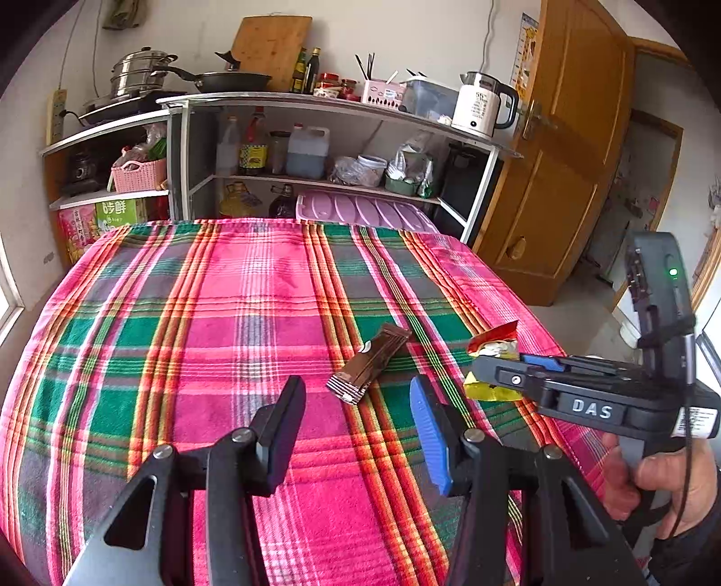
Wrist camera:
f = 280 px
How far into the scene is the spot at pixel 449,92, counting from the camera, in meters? 0.758
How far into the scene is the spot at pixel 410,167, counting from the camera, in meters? 1.033
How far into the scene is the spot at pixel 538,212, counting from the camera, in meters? 0.999
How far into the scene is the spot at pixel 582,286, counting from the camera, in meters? 1.973
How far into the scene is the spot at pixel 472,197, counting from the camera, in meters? 1.011
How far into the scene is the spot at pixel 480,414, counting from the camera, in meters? 0.188
